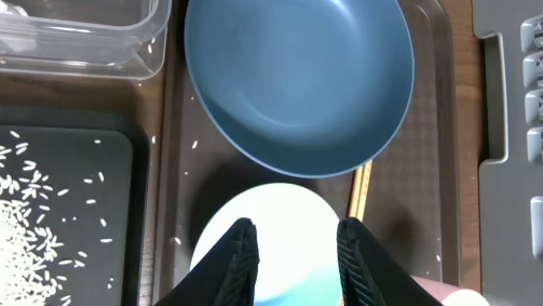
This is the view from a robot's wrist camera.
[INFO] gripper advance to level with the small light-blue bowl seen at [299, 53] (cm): 24
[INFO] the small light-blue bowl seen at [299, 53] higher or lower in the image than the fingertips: higher
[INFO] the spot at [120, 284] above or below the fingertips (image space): below
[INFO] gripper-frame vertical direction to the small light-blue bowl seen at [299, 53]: down
